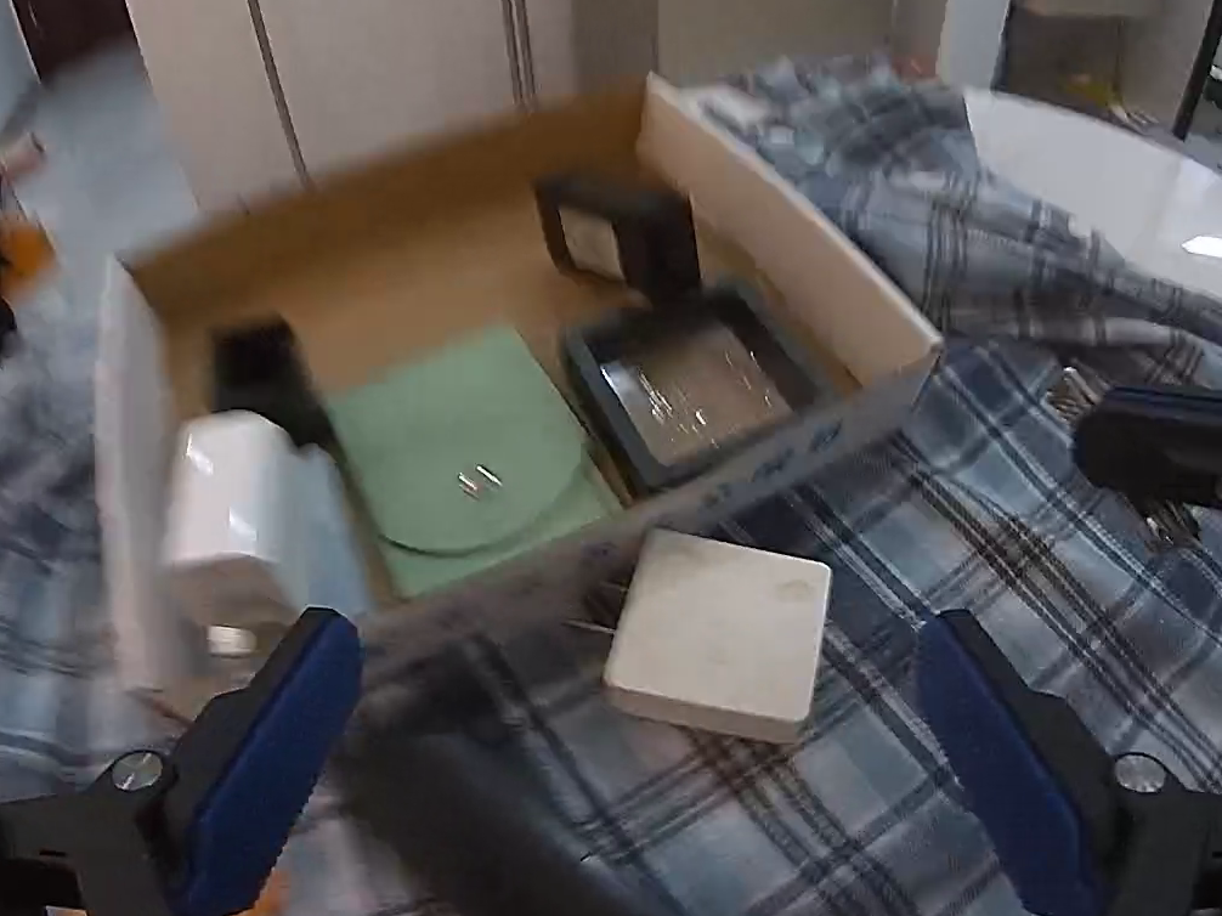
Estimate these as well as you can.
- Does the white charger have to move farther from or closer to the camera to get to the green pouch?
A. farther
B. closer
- A
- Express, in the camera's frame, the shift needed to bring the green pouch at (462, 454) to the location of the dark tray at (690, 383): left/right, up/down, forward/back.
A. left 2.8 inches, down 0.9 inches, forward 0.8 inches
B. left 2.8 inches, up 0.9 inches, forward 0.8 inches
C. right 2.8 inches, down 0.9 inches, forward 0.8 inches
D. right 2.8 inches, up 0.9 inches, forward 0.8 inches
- D
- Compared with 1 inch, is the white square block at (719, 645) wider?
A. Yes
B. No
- A
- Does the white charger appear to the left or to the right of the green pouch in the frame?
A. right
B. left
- B
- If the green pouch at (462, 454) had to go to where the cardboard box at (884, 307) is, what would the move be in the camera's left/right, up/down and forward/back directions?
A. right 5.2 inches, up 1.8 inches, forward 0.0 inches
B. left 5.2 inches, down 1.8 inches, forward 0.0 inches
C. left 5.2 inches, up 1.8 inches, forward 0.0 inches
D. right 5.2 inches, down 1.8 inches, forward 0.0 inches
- A
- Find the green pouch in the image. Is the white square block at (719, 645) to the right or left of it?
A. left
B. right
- B
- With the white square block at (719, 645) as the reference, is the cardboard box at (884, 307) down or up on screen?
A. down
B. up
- B
